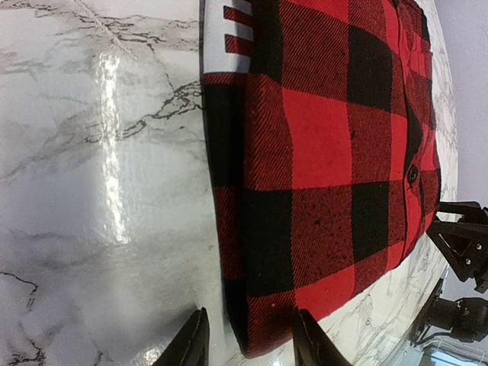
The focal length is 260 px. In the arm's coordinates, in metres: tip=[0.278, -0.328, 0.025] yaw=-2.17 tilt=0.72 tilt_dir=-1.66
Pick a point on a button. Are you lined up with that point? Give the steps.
Button: pixel (414, 171)
Spot straight below the gripper: (251, 321)
Offset right in the picture ≈ 0.131 m
Offset up in the picture ≈ 0.056 m
Picture right, in the arm's axes = (cos(yaw), sin(yaw)) = (cos(-2.17), sin(-2.17)) = (-0.564, -0.826)
Picture up, in the arm's axes = (-sin(yaw), cos(yaw)) = (0.826, -0.564)
Move = offset right × picture right + offset up × picture up = 0.131 × (-0.564, -0.826) + 0.056 × (0.826, -0.564) = (-0.028, -0.140) m
New position = tip + move = (0.278, -0.328) + (-0.028, -0.140) = (0.250, -0.468) m
Distance to move = √((-0.028)² + (-0.140)²) = 0.143 m
Lined up (within 0.02 m)? 0.143 ≥ 0.02, so no
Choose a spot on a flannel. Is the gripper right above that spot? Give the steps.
Flannel: pixel (321, 121)
Spot straight below the gripper: (251, 321)
Offset right in the picture ≈ 0.034 m
Offset up in the picture ≈ 0.079 m
Picture right, in the arm's axes = (cos(yaw), sin(yaw)) = (cos(-2.17), sin(-2.17)) = (-0.564, -0.826)
Picture up, in the arm's axes = (-sin(yaw), cos(yaw)) = (0.826, -0.564)
Move = offset right × picture right + offset up × picture up = 0.034 × (-0.564, -0.826) + 0.079 × (0.826, -0.564) = (0.046, -0.073) m
New position = tip + move = (0.278, -0.328) + (0.046, -0.073) = (0.324, -0.401) m
Distance to move = √(0.046² + (-0.073)²) = 0.086 m
Lined up (within 0.02 m)? 0.086 ≥ 0.02, so no
